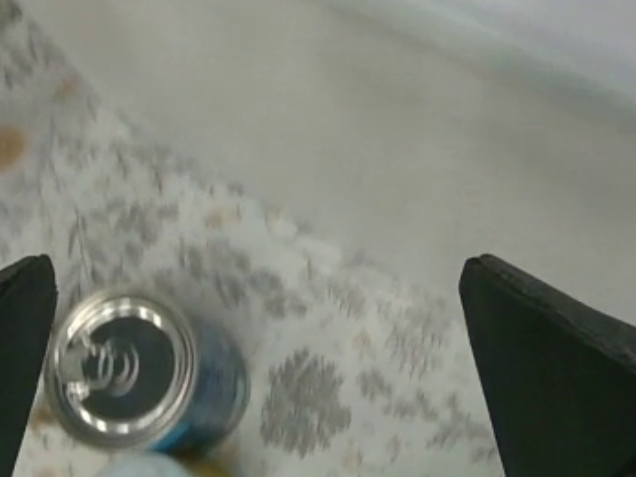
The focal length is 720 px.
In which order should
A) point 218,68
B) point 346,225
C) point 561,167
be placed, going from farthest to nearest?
point 346,225 > point 218,68 > point 561,167

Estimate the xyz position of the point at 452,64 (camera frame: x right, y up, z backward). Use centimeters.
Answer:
(3.5, 4.5, -18.6)

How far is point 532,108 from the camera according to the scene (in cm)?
18.5

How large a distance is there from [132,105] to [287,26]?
0.26m

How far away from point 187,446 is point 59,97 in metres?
0.30

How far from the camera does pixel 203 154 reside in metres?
0.47

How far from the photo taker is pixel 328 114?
0.27 m

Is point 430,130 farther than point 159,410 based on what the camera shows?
No

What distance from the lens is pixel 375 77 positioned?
8.63 inches

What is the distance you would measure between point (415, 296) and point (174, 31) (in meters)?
0.25

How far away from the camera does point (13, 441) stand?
12.4 centimetres

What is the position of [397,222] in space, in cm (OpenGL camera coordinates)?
(3.8, 0.9, -35.3)

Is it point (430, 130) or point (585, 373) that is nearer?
point (585, 373)

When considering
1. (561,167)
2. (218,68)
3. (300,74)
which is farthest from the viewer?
(218,68)

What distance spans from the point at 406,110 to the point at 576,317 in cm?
13.1

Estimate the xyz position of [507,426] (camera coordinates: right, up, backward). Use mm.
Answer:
(33, -32, -130)

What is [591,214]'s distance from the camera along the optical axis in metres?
0.22

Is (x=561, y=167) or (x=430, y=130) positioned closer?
(x=561, y=167)

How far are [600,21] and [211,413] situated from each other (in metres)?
0.30

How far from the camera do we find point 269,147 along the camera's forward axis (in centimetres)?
36.2

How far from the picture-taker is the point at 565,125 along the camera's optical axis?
182mm

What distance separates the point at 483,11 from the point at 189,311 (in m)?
0.35

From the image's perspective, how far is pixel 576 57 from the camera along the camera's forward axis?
0.549ft
